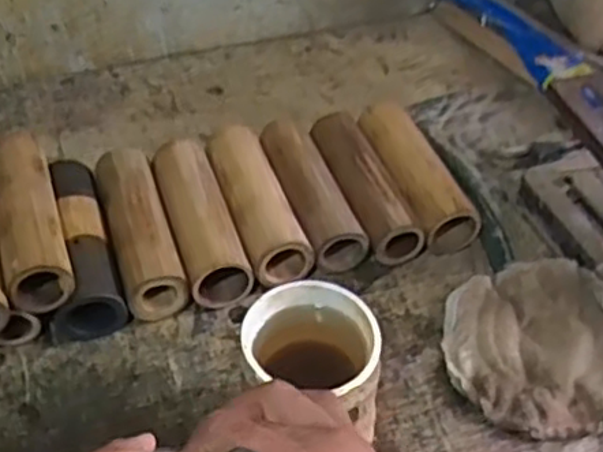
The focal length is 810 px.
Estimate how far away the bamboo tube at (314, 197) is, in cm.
77.2
